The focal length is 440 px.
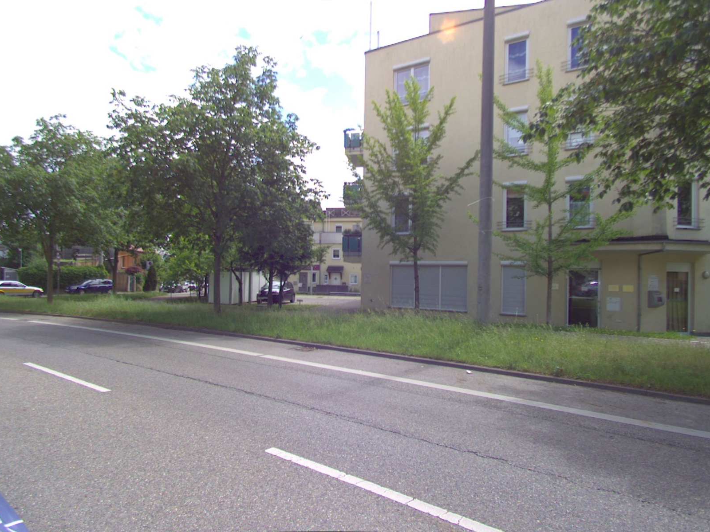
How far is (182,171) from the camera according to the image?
37.8 feet

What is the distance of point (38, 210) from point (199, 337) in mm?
14675

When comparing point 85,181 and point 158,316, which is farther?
point 85,181

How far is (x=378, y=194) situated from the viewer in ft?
55.8

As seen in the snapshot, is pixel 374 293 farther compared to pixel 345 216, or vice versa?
pixel 345 216

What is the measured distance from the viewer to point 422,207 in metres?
14.9

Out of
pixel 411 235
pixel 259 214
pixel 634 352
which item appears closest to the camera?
pixel 634 352

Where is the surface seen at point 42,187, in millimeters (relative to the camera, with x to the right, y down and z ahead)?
(-13514, -3302, 18341)

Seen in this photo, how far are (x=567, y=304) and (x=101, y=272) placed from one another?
4044 cm

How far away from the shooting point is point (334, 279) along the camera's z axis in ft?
168

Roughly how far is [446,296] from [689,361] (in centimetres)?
1198

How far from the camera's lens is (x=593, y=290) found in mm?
16587

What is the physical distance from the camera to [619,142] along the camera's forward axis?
7.88 meters

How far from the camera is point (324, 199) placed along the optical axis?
14424 millimetres

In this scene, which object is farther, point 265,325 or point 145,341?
point 265,325

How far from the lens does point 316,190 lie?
569 inches

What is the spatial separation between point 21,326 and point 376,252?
1391 centimetres

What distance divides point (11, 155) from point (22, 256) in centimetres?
2466

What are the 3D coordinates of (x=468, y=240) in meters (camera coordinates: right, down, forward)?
(4.69, -1.01, 18.63)

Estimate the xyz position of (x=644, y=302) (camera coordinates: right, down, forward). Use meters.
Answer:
(9.84, 1.21, 15.75)

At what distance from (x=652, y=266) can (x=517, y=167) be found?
5707 mm

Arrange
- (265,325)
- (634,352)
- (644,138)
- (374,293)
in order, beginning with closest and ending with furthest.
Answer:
(644,138)
(634,352)
(265,325)
(374,293)

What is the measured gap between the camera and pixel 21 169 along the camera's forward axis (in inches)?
671
